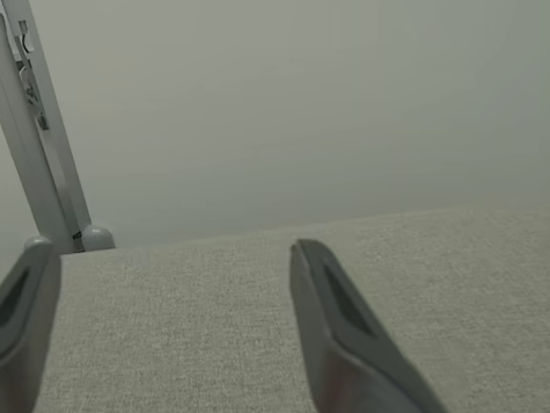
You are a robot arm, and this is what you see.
Of the two, the point at (385, 65) and the point at (540, 276), which is closest to the camera?
Looks like the point at (540, 276).
what is distance of the point at (21, 324) to the camera
(in mm)
80 mm from the camera.
quick q: the point at (320, 183) under 1000 mm from the cam? True or false?
true
Distance of the point at (511, 154) from the lens in mm?
The camera is 691 mm from the point at (511, 154).
please estimate depth for the point at (94, 140)
(in mm)
Somewhere near 657 mm.
From where this photo was taken, how far away is the point at (411, 158) in mm?
That's 688 mm.
Length of the straight line joining the point at (94, 140) and the point at (511, 154) in mm?
It's about 474 mm.
Please estimate how far the point at (411, 158) lies from the point at (320, 183). (in mm)
It's about 105 mm.
